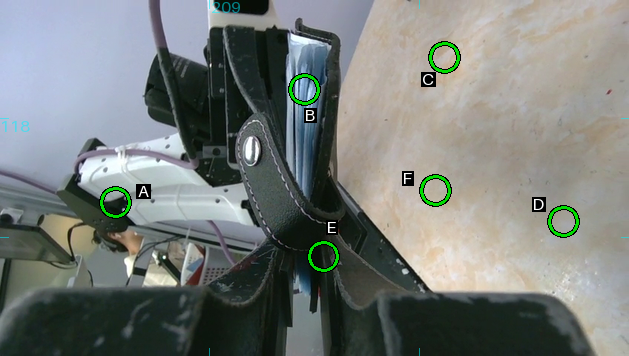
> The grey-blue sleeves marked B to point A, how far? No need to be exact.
Around 44 cm, point to point.
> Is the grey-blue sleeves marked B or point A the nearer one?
The closer one is the grey-blue sleeves marked B.
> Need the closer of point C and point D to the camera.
Point D is closer to the camera.
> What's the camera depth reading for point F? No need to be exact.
34 cm or so.
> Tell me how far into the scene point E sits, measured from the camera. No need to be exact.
The depth is 10 cm.
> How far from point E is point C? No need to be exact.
I'd say 37 cm.
